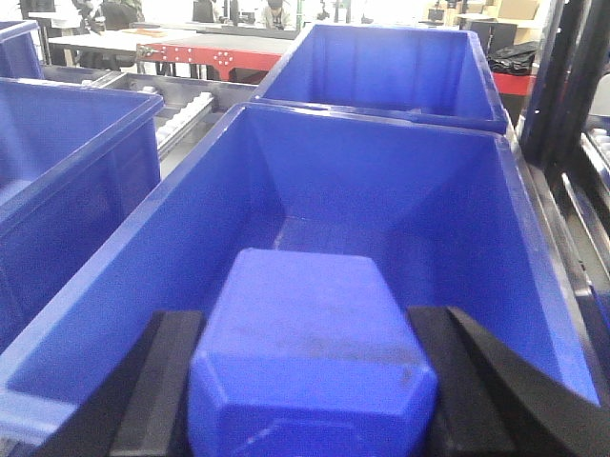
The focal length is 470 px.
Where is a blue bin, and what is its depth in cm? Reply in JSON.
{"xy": [417, 75], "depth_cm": 102.8}
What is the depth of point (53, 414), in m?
0.260
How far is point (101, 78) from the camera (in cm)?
108.4
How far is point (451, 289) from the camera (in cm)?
59.2
